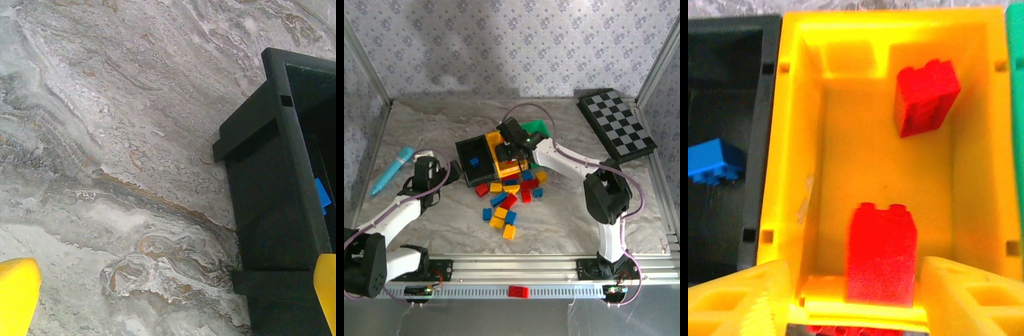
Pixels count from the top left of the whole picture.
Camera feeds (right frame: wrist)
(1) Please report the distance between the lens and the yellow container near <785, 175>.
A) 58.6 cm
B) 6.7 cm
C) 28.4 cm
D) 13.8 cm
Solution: D
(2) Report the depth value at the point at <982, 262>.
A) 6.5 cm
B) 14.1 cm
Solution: B
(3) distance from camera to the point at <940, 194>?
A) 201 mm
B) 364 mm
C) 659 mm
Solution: A
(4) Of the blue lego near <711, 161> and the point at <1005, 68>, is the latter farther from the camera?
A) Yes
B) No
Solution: B
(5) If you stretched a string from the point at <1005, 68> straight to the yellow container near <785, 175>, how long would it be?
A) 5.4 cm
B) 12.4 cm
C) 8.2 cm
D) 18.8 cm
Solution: B
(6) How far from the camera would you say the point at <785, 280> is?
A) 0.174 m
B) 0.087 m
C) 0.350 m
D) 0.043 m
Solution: B
